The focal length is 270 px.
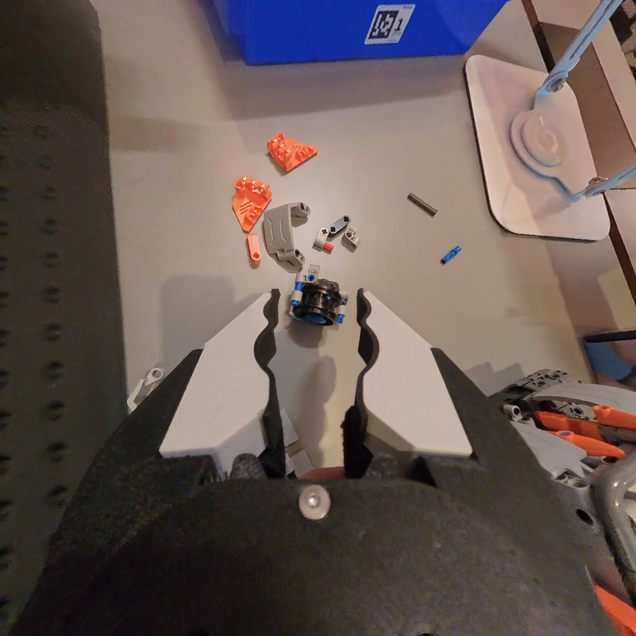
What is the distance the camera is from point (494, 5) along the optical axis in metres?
0.262

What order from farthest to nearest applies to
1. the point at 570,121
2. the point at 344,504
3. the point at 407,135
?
the point at 570,121 > the point at 407,135 > the point at 344,504

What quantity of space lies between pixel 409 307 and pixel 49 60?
1.031 ft

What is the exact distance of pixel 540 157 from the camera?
292 millimetres

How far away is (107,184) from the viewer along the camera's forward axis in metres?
0.187

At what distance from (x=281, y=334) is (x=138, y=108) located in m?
0.209

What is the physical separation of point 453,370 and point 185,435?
78 millimetres

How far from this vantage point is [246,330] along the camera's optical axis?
0.330 ft

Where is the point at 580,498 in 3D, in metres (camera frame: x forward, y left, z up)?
(0.110, -0.108, -0.075)

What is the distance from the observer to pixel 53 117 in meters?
0.175

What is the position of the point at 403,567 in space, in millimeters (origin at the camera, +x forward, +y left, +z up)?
(42, -13, -39)

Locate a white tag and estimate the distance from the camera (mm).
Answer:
(390, 25), 247 mm

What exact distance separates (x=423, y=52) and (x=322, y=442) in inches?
16.04

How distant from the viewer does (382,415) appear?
2.75 inches

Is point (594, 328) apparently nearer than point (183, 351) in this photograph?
No

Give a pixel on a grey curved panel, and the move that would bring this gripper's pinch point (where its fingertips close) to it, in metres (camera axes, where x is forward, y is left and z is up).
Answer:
[280, 231], offset (0.047, 0.028, 0.050)

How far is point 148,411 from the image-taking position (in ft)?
0.230

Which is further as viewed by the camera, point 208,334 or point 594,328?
point 594,328

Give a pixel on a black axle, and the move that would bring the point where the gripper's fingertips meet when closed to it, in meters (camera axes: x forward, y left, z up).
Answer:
(422, 204), offset (0.100, -0.098, 0.093)

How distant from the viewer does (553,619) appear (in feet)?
0.123
